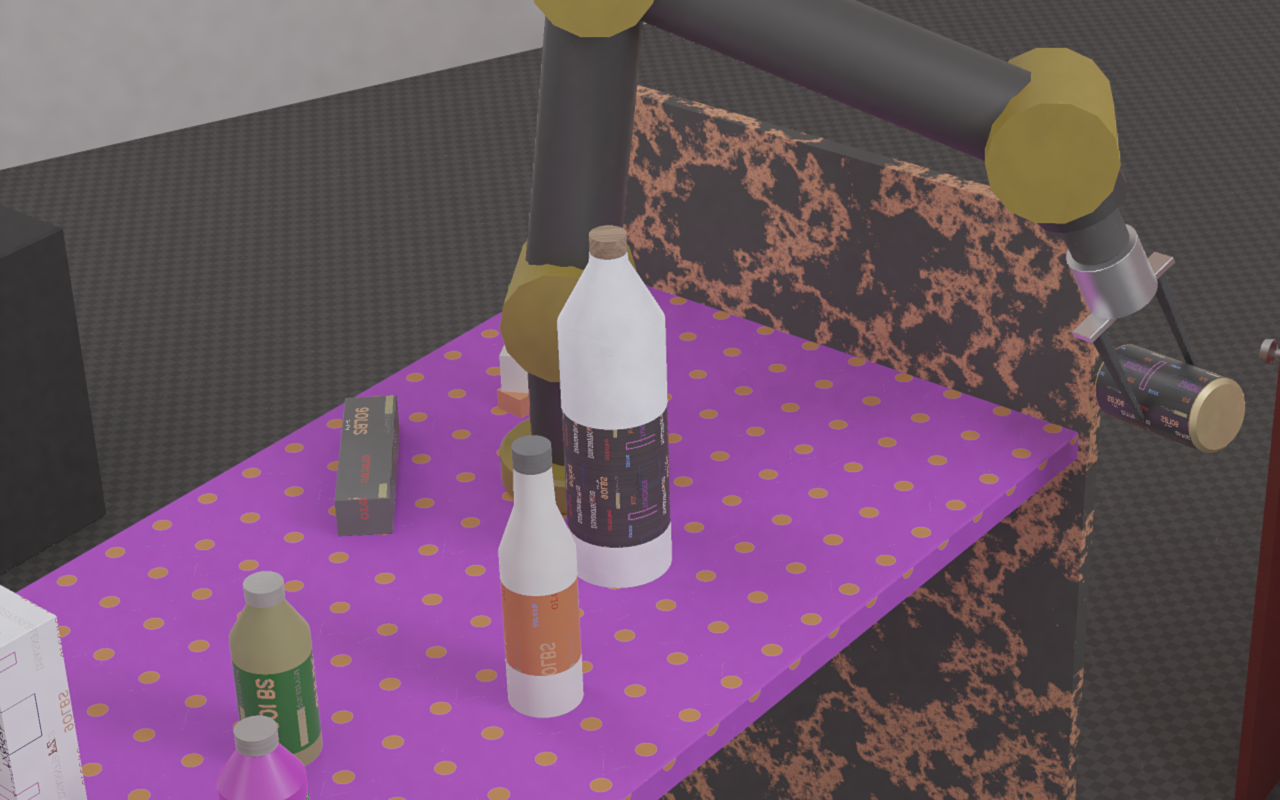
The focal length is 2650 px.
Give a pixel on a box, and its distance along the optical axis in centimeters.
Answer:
(367,466), 235.1 centimeters

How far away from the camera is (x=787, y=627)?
7.157 ft

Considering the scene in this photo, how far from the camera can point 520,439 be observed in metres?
2.004

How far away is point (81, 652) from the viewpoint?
2180 mm

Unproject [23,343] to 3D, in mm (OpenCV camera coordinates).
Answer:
(-809, -74, 3480)

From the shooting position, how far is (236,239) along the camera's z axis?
444.9cm

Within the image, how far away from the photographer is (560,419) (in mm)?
2324

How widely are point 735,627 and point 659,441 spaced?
0.543 feet

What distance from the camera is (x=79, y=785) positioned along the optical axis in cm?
195.7

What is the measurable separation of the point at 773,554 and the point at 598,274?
0.316 m

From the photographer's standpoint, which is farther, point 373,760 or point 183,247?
point 183,247

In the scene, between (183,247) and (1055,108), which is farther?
(183,247)

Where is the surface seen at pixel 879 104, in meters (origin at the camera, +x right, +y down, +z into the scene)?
(0.191, -0.235, 2.112)

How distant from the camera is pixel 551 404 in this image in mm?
2321

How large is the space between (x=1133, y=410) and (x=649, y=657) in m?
0.477

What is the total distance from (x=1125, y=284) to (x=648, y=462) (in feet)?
1.376

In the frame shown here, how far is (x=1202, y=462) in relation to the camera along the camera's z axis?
147.06 inches
